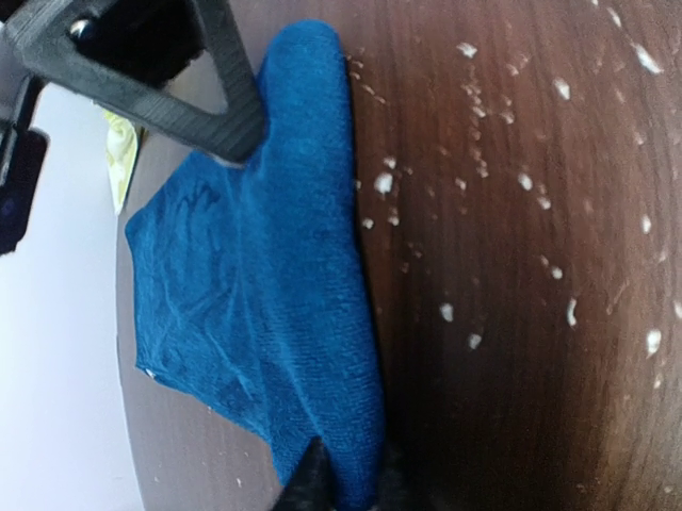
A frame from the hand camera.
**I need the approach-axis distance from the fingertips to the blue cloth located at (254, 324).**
3.0 cm.

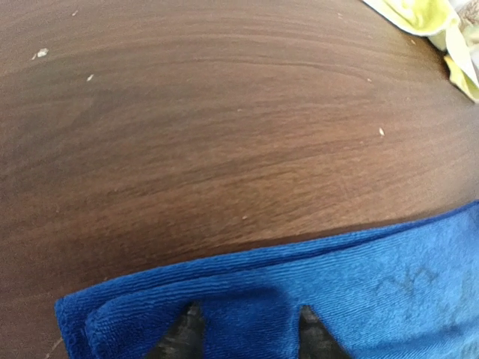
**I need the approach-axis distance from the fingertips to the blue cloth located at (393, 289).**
2.4 cm.

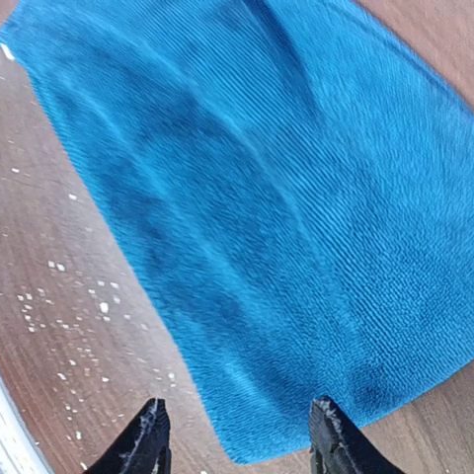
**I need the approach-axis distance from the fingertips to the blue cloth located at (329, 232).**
3.3 cm.

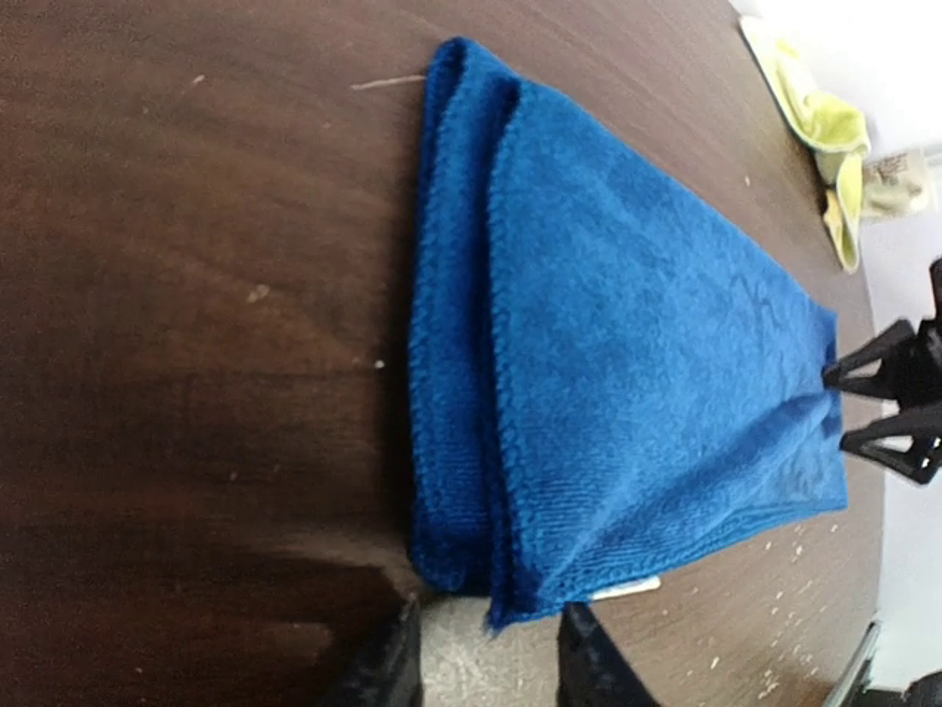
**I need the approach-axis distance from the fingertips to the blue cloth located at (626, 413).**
4.9 cm.

